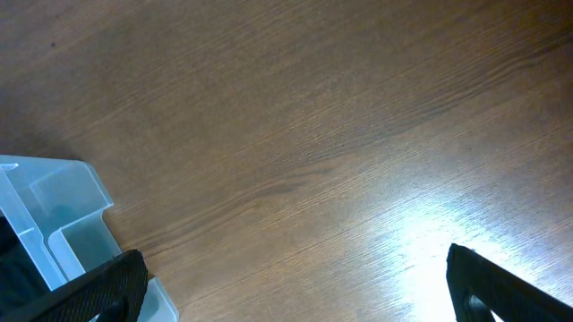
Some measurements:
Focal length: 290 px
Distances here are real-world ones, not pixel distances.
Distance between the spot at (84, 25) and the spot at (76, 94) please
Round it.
approx. 8 centimetres
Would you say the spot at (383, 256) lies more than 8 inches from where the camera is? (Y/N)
Y
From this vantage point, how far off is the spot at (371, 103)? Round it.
approx. 35 centimetres
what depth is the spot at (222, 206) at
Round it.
approx. 35 centimetres
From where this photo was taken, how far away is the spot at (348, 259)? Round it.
approx. 35 centimetres
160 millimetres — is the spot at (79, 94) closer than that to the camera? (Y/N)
N
